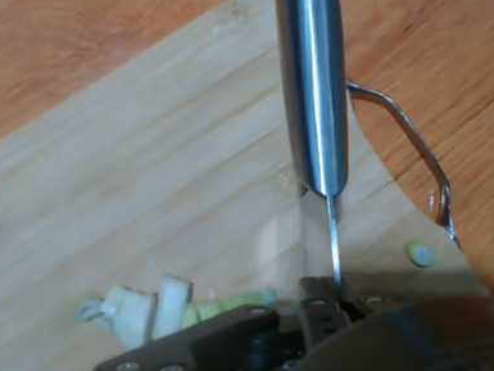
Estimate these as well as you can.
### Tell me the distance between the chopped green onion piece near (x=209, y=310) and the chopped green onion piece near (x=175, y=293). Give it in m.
about 0.02 m

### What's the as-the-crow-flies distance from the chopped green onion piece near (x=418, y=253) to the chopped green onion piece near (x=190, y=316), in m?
about 0.12 m

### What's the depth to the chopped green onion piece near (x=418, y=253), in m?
about 0.30 m

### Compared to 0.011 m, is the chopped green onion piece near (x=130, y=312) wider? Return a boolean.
true

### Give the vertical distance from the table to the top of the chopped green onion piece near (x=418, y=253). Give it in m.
about 0.02 m

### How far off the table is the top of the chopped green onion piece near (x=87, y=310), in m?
about 0.02 m

